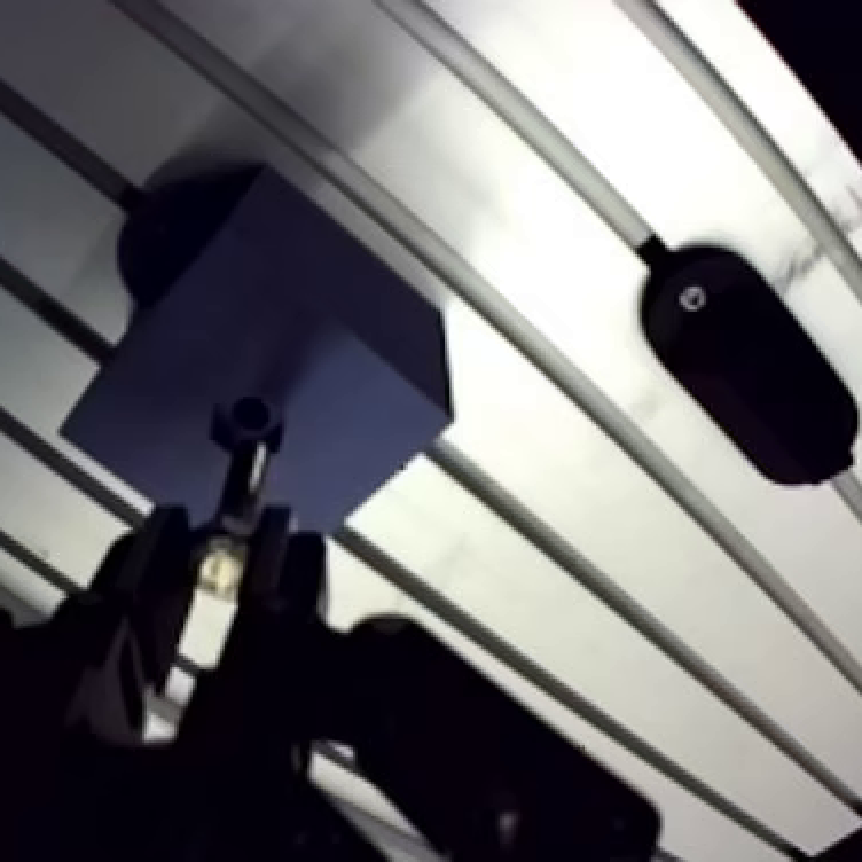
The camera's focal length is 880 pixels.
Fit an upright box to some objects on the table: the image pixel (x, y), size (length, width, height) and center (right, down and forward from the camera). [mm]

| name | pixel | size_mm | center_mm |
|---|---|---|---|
| black oval object | [714, 322] | [89, 43, 32] | [105, -22, 274] |

